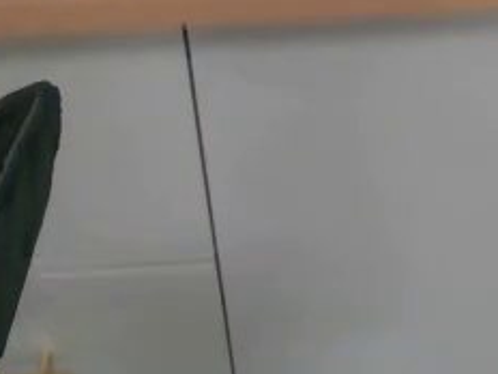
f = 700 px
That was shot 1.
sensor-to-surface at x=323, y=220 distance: 505 mm
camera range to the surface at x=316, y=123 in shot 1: 423 mm
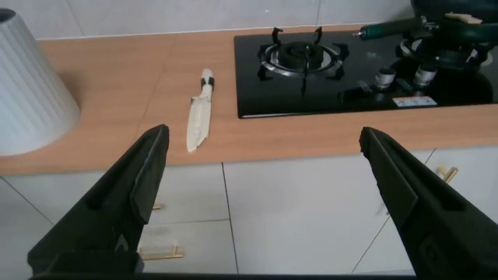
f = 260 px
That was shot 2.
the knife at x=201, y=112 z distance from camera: 492 mm
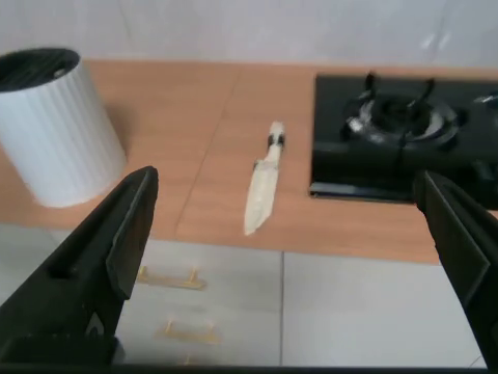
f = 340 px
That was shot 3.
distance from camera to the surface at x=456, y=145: 592 mm
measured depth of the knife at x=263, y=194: 527 mm
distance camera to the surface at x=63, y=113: 457 mm
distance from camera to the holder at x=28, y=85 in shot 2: 400 mm
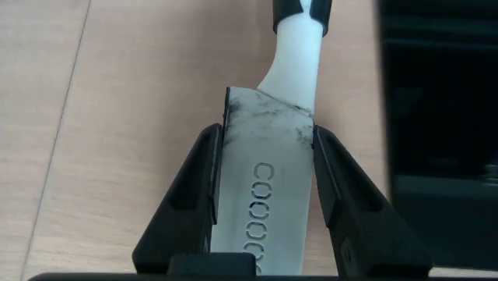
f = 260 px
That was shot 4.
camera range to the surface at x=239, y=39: 188 mm
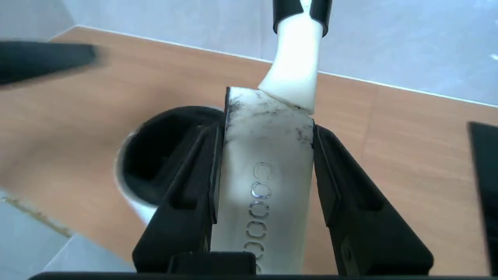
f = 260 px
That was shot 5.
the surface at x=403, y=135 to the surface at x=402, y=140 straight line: 15 mm
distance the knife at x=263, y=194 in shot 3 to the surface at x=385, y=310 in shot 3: 309 mm
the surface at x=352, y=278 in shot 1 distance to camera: 572 mm
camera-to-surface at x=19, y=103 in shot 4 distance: 176 mm
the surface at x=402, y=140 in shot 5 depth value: 534 mm
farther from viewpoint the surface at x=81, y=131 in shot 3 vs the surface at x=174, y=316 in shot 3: The surface at x=174, y=316 in shot 3
